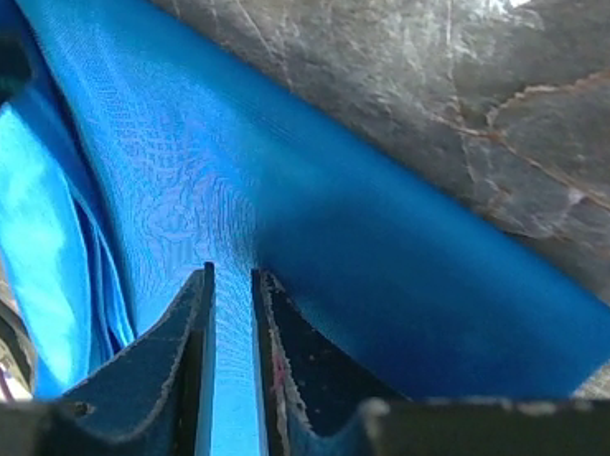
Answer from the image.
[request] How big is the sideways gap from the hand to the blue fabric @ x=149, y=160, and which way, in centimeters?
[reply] left 2.0
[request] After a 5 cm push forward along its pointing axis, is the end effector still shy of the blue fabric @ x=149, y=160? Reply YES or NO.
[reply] NO
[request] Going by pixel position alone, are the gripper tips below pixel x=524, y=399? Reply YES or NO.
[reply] NO
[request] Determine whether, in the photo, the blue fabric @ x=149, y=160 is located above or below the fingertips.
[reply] above
